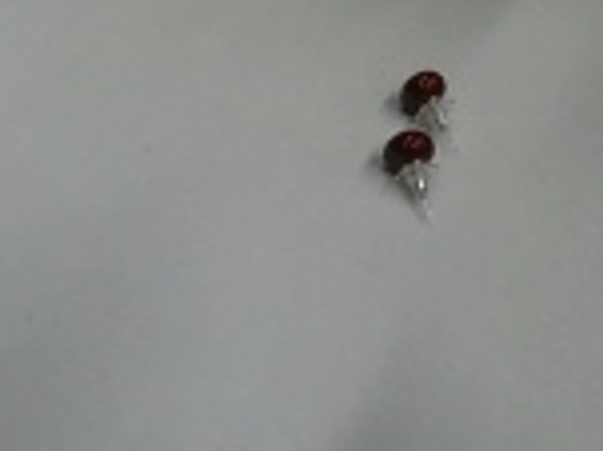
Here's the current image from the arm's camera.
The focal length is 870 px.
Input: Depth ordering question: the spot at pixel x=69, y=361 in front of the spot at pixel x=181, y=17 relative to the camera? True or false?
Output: true
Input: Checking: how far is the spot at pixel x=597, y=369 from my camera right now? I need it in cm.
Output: 18.2 cm
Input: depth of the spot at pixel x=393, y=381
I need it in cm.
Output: 16.7 cm
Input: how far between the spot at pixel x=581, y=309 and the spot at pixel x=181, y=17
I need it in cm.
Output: 11.9 cm
